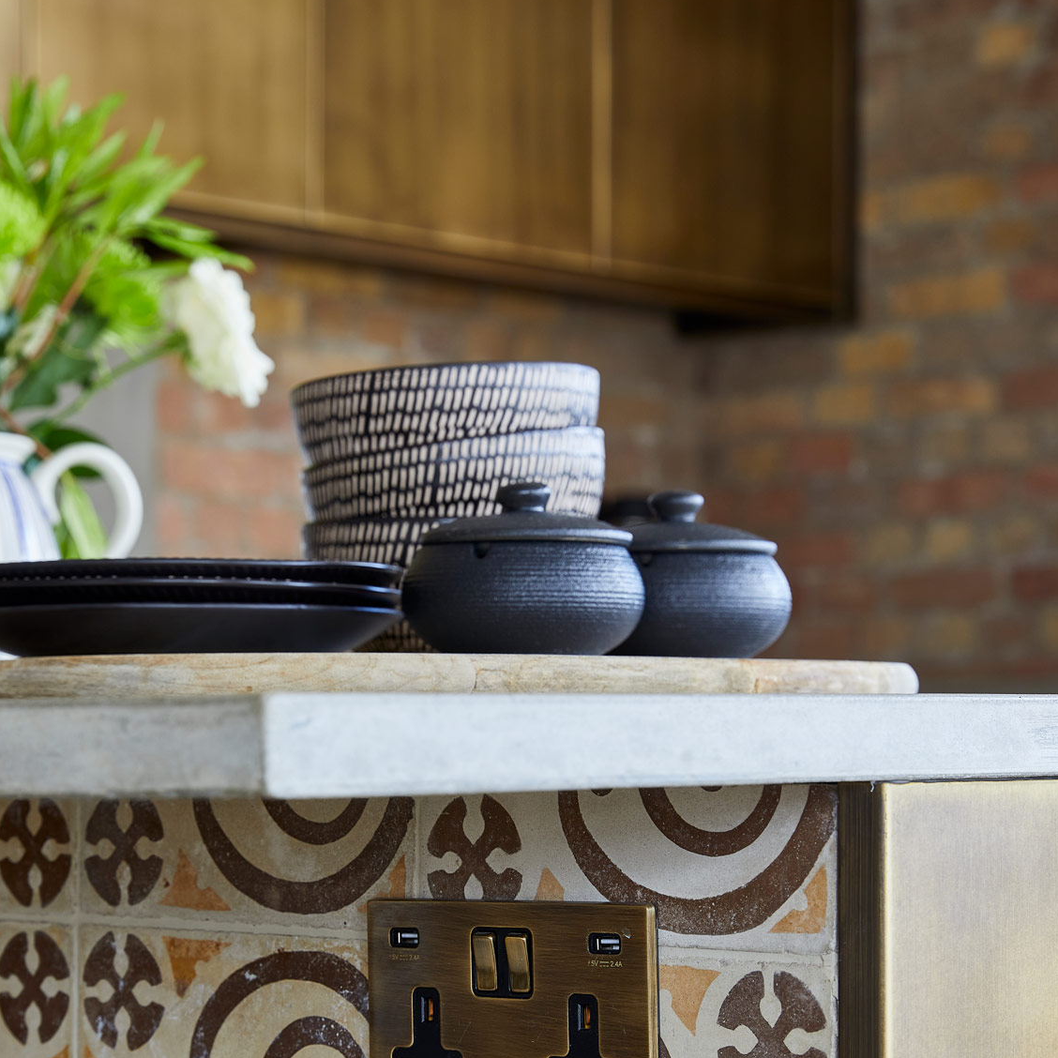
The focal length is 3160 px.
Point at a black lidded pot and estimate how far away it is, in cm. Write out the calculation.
Location: (523, 581)
Opposite edges: (403, 585), (640, 580)
Apparent size = sqrt((640 - 403)^2 + (585 - 580)^2) = 237 px
Real size ≈ 10.8 cm
Depth = focal length * real size / apparent size = 3160 * 10.8 / 237 = 144.0 cm
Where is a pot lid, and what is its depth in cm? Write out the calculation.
Location: (525, 523)
Opposite edges: (431, 525), (628, 531)
Apparent size = sqrt((628 - 431)^2 + (531 - 525)^2) = 197 px
Real size ≈ 9.0 cm
Depth = focal length * real size / apparent size = 3160 * 9.0 / 197 = 144.4 cm
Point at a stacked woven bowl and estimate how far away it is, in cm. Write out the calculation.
Location: (439, 450)
Opposite edges: (308, 488), (597, 409)
Apparent size = sqrt((597 - 308)^2 + (488 - 409)^2) = 300 px
Real size ≈ 16.1 cm
Depth = focal length * real size / apparent size = 3160 * 16.1 / 300 = 169.6 cm
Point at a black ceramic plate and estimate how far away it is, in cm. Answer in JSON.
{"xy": [174, 568], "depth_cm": 140.0}
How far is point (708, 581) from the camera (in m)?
1.553
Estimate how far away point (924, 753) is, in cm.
138.4
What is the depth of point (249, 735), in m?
1.111
